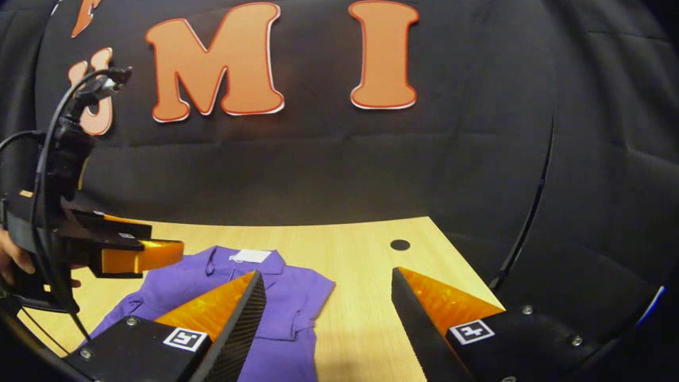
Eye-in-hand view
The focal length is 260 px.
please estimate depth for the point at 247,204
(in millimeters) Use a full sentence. The distance from the camera to the point at 247,204 is 697 mm.
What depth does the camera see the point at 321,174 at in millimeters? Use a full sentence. Relative to the camera, the point at 321,174 sits at a depth of 657 mm.
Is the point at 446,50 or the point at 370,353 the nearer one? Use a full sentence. Comparing how far the point at 446,50 and the point at 370,353 are from the camera, the nearer is the point at 370,353.
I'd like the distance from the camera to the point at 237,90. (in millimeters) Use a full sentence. The distance between the camera and the point at 237,90 comes out to 502 mm.
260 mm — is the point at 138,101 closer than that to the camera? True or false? false
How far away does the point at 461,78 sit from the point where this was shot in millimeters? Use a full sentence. In this image, the depth of the point at 461,78 is roughly 525 mm.
